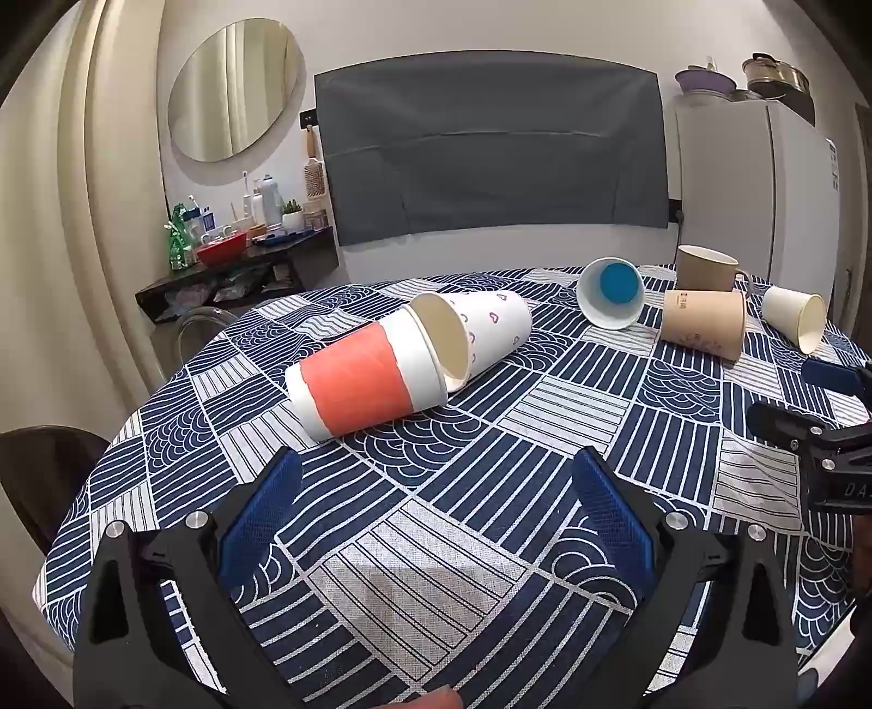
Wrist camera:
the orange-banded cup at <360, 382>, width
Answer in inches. 2.3 in
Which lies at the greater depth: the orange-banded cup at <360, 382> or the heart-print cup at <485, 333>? the heart-print cup
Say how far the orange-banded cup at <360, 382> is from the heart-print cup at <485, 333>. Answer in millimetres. 94 mm
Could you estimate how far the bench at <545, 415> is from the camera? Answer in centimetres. 21.7 cm
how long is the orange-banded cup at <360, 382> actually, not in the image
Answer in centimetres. 9.0 cm
